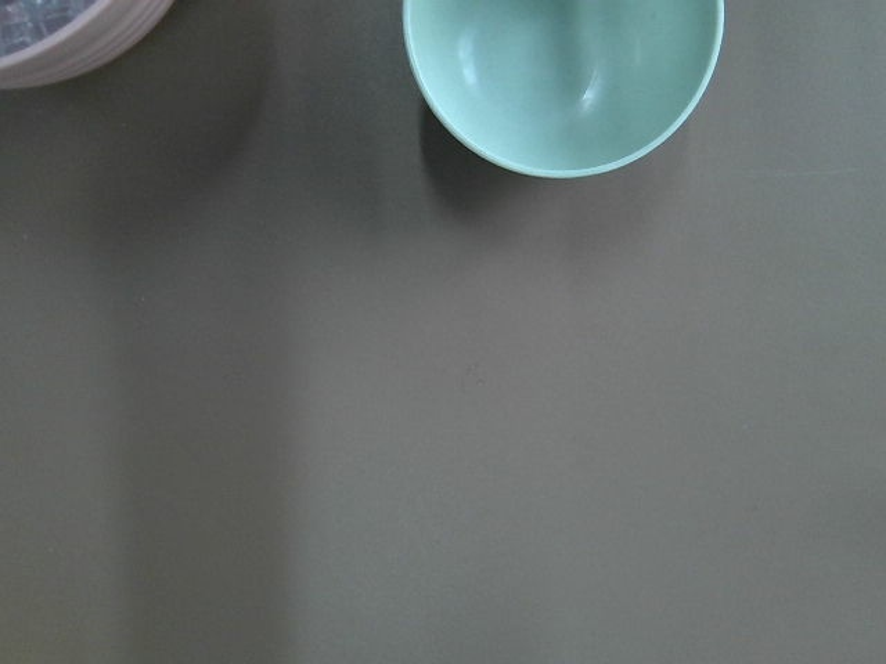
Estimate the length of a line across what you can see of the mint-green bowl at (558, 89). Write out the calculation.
Actual size: about 12.0 cm
Edges: (421, 88), (703, 88)
Size in the image = 703 - 421 = 282 px
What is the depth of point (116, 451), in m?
0.336
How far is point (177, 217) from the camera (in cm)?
32.7
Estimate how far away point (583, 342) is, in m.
0.339
